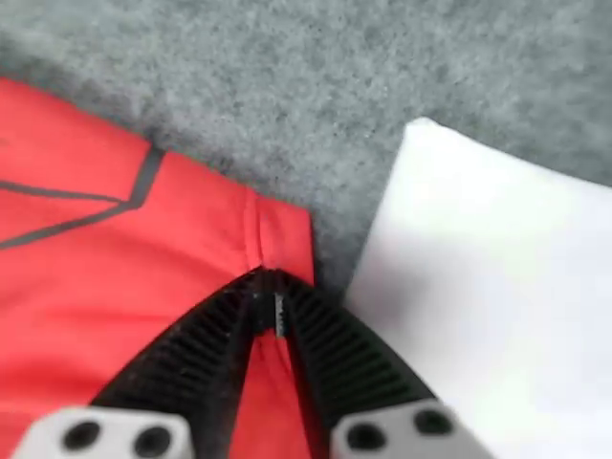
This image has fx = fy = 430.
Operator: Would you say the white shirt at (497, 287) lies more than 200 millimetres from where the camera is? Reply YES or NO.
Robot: NO
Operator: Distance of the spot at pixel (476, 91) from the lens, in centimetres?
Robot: The spot at pixel (476, 91) sits about 11.3 centimetres away.
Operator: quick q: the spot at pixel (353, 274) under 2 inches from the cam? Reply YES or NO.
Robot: NO
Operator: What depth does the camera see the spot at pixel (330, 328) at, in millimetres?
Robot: Estimated at 102 millimetres.
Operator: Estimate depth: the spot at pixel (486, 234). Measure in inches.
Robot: Roughly 4.2 inches from the viewpoint.
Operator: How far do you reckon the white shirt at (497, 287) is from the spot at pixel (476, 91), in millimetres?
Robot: Around 51 millimetres, point to point.
